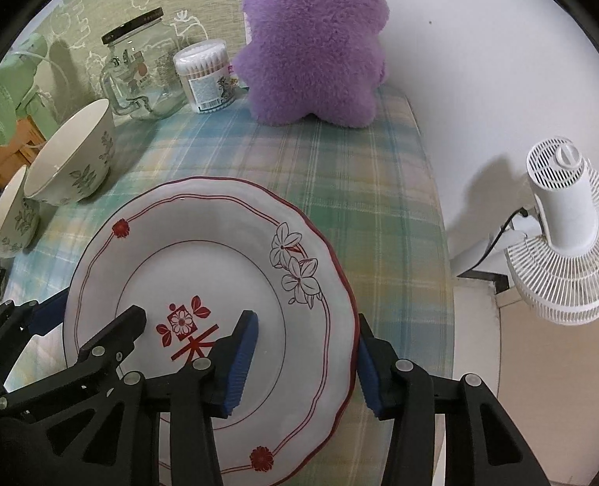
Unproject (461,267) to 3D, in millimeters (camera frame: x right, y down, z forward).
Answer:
(320, 45, 398)

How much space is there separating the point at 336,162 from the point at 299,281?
0.113m

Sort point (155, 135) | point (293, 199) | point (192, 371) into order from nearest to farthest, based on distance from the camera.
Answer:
point (192, 371) < point (293, 199) < point (155, 135)

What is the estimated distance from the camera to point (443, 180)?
416 millimetres

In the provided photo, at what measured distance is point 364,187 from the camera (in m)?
0.176

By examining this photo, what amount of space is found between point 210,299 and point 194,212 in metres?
0.052

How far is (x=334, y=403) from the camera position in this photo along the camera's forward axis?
84mm

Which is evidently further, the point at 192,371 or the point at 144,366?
the point at 144,366

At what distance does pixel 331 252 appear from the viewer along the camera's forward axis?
0.378ft

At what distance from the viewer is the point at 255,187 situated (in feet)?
0.438

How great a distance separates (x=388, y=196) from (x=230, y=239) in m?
0.119

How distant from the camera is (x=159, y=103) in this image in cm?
20.8

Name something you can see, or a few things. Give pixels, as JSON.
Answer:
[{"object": "white fan", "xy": [561, 232]}]

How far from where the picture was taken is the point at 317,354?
10.2cm

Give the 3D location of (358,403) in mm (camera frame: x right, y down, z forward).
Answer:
(34, 92, 113)

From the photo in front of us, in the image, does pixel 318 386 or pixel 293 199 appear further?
pixel 293 199

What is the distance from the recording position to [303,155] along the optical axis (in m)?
0.190

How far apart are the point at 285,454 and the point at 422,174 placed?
220mm
